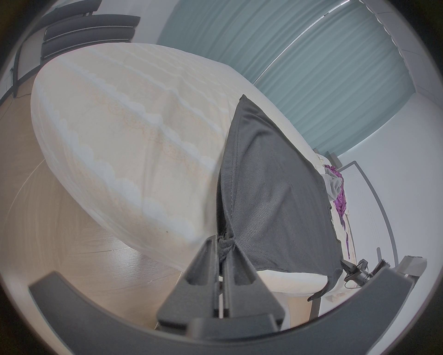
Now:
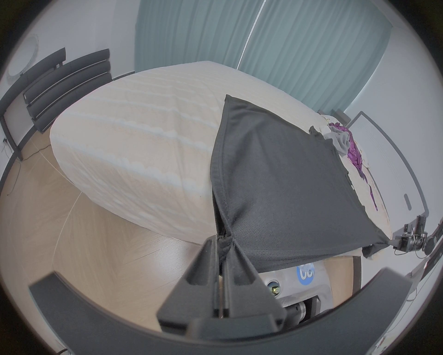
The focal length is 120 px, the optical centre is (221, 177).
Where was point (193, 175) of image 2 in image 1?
[163, 197]
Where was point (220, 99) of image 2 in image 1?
[232, 103]
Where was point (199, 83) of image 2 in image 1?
[213, 78]
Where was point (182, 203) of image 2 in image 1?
[137, 233]
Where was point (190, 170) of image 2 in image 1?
[162, 185]
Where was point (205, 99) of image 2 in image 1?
[215, 95]
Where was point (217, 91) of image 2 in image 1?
[230, 94]
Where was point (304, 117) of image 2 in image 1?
[304, 152]
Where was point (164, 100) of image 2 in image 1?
[166, 77]
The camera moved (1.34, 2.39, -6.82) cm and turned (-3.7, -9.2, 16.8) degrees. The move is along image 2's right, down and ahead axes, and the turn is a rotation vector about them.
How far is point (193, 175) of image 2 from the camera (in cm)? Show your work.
In image 1: (163, 197)
Lens distortion: small
Without the rotation = (163, 197) rotated by (3.7, 9.2, -16.8) degrees = (192, 200)
Shift in y = 200 - 175 = 25 px
Pixels from centre = 200 - 177 = 23 px
Depth = (focal length * move down - pixels from centre * move ahead) / shift = (120 * 2.39 - 23 * (-6.82)) / 25 = (286.8 - (-156.86)) / 25 = 443.66 / 25 = 17.7 cm
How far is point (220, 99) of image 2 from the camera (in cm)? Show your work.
In image 1: (232, 103)
Lens distortion: too large to triangulate
Depth ≈ 33.1 cm
